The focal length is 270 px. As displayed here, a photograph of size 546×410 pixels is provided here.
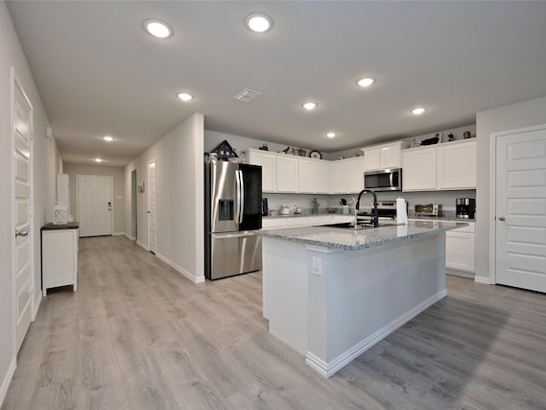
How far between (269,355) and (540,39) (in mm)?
3236

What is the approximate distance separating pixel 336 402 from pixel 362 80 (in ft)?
9.08

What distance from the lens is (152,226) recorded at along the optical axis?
5981 mm

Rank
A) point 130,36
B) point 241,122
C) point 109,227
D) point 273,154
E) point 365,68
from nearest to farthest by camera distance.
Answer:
1. point 130,36
2. point 365,68
3. point 241,122
4. point 273,154
5. point 109,227

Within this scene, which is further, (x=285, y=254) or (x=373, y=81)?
(x=373, y=81)

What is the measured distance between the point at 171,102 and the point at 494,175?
441 cm

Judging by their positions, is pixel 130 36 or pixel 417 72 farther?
pixel 417 72

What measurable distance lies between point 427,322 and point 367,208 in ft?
11.1

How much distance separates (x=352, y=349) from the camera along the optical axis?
1.98 metres

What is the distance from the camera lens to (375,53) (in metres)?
2.23

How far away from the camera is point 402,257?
2490 millimetres

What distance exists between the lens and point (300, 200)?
6088mm

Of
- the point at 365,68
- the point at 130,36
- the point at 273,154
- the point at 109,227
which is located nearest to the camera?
the point at 130,36

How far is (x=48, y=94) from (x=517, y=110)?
5.85 meters

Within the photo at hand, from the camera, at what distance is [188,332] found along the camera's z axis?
2394 mm

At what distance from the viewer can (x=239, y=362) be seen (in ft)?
6.37

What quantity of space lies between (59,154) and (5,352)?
614 cm

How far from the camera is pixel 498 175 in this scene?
3544mm

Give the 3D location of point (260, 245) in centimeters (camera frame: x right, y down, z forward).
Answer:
(-20, 67, 442)

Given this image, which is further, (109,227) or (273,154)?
(109,227)

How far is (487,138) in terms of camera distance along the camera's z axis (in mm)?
3632

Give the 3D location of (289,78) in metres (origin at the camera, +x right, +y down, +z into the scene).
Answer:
(0.17, -1.29, 2.70)

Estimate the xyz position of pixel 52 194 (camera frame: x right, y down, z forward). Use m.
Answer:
(-3.77, -0.18, 4.64)
